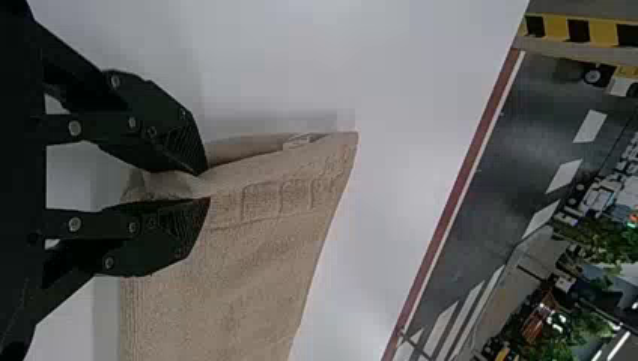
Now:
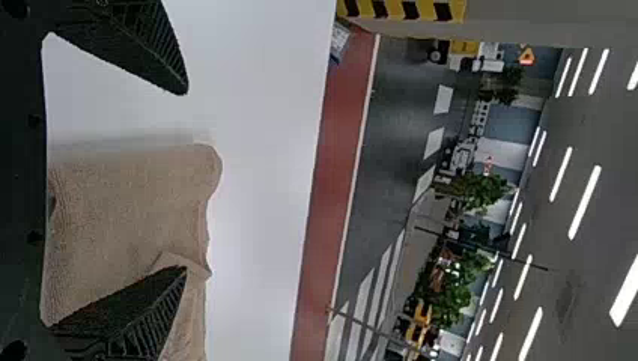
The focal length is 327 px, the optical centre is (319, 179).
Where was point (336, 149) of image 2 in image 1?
hidden
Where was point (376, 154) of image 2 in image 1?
[490, 181]
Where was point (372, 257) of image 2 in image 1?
[460, 289]
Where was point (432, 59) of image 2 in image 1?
[587, 79]
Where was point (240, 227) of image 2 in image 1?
[320, 336]
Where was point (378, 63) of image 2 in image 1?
[516, 80]
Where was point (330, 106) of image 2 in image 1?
hidden
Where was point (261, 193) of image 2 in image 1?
[352, 298]
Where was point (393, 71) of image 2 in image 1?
[533, 89]
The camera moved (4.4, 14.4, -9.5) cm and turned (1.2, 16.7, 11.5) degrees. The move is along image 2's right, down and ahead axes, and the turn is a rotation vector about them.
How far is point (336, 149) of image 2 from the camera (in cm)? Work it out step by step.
In image 1: hidden, so can't triangulate
Depth by eye ≈ 290.8 cm
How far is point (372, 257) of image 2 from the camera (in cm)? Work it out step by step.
In image 1: (460, 289)
Lens distortion: small
With the camera's turn undone = (460, 289) rotated by (-1.2, -16.7, -11.5) degrees = (376, 268)
Parallax in y = 268 - 257 = 11 px
Pixels from centre = 268 - 179 = 89 px
Depth = (focal length * move down - pixels from centre * move ahead) / parallax = (327 * 14.4 - 89 * (-9.5)) / 11 = (4708.8 - (-845.5)) / 11 = 5554.3 / 11 = 504.9 cm
